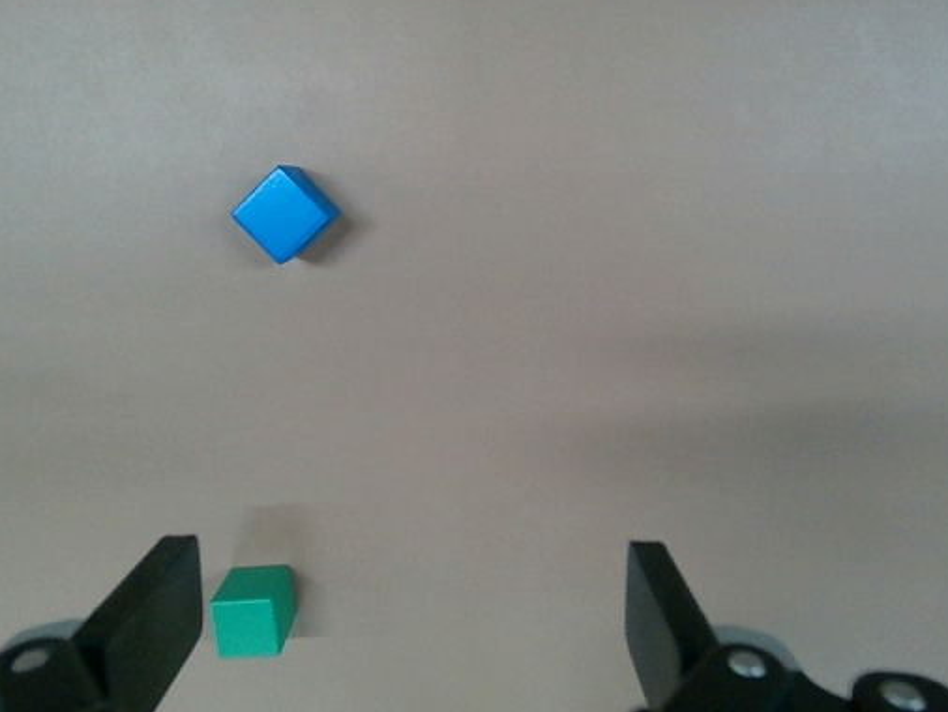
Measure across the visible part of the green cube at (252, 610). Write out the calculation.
Physical size ≈ 6.7 cm
Endpoints: (252, 566), (252, 656)
Size in pixels = 656 - 566 = 90 px
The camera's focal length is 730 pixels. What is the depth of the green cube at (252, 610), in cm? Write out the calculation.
Distance from the camera = focal length × physical size / size in pixels = 730 × 6.7 / 90 = 54.3 cm
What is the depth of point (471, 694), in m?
0.616
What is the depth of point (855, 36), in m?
0.519
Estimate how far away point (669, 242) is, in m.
0.547
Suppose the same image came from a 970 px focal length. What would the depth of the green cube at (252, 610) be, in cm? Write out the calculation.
Distance from the camera = focal length × physical size / size in pixels = 970 × 6.7 / 90 = 72.2 cm
